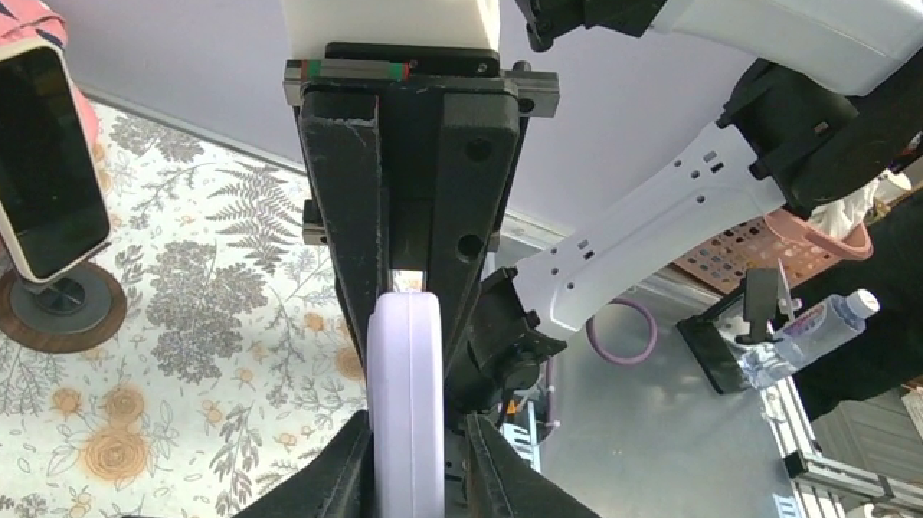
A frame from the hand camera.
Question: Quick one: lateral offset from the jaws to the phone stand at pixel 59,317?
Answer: Left: 29.2 cm

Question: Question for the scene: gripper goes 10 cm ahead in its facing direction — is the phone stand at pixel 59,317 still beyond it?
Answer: Yes

